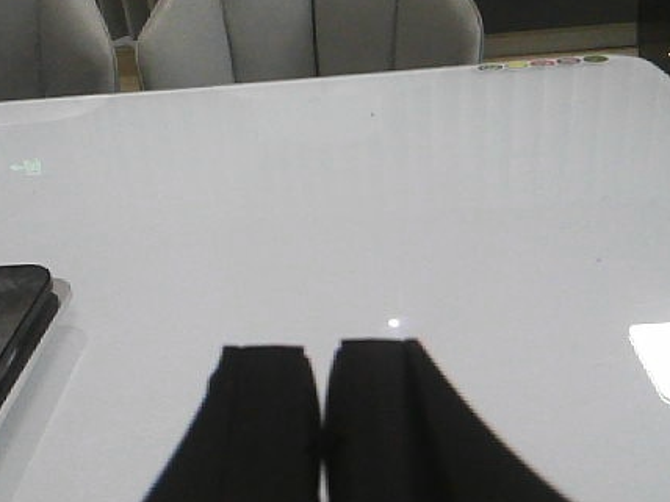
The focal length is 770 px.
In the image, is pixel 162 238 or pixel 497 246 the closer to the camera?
pixel 497 246

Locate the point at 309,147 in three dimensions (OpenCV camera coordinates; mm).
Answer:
(-24, -95, 700)

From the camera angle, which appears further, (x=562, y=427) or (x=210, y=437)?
(x=562, y=427)

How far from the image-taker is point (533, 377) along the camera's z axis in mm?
406

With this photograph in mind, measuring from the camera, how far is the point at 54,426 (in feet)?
1.288

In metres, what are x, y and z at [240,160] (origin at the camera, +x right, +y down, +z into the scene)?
(-0.085, -0.081, 0.685)

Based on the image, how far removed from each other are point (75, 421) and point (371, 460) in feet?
1.104

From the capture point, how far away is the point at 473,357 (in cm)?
42.3

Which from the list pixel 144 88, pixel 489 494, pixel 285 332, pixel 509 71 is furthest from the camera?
pixel 144 88

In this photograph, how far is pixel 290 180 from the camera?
2.100ft

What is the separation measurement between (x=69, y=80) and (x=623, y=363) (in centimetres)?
92.1

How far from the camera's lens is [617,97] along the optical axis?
0.753 m

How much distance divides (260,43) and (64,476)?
88.9 centimetres

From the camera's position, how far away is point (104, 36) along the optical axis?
1.057 m

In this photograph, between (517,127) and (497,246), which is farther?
(517,127)

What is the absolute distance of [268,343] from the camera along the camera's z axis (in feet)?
1.457

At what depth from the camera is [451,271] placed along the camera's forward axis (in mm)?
500

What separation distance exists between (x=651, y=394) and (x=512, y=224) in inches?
7.20

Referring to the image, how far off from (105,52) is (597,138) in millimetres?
692

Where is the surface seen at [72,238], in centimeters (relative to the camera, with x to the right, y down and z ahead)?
(-19.7, -0.9, 57.3)

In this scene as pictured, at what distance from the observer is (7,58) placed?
1.150 meters

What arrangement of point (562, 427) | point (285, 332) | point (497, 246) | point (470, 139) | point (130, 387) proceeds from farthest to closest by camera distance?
point (470, 139)
point (497, 246)
point (285, 332)
point (130, 387)
point (562, 427)

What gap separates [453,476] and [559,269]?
0.430 metres
